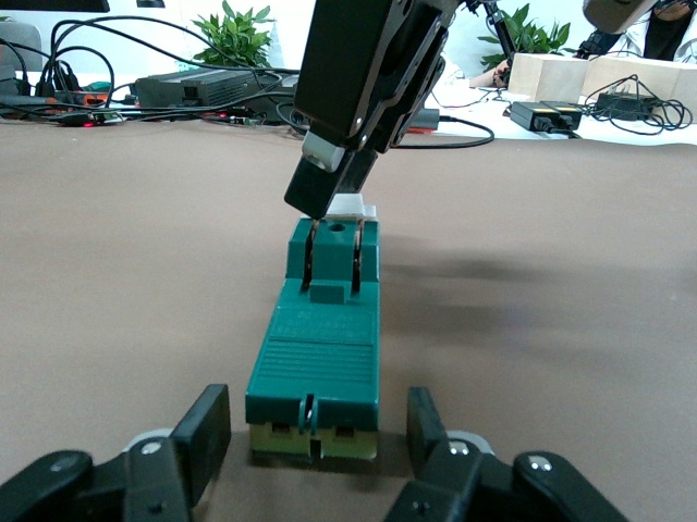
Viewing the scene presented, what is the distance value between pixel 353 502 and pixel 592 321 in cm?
16.0

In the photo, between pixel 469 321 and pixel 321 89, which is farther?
pixel 469 321

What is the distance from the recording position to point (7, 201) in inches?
13.65

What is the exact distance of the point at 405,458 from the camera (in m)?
0.15

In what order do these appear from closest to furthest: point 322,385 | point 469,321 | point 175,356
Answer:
point 322,385 → point 175,356 → point 469,321

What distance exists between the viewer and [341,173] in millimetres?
189

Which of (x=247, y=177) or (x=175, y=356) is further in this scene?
(x=247, y=177)

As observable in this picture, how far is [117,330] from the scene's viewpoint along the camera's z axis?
8.11 inches

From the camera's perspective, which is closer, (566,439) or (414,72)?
(566,439)

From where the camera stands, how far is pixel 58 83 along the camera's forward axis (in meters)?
0.70

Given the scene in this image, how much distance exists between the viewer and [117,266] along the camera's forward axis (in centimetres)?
25.9

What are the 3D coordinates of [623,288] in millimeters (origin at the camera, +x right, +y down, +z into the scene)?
(162, 14, 249)

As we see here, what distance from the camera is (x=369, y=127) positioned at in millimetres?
188

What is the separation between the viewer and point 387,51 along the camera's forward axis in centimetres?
17.6

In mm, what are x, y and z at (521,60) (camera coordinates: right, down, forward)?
(416, -505, 1028)

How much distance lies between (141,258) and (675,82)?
88.9cm

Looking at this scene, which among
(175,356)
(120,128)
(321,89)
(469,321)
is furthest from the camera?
(120,128)

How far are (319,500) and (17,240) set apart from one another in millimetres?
282

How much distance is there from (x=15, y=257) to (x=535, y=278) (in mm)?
327

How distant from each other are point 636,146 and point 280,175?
0.49m

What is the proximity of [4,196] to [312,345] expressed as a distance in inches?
14.17

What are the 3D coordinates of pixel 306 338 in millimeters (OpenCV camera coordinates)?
(-17, 27, 157)

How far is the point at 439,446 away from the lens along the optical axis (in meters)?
0.11
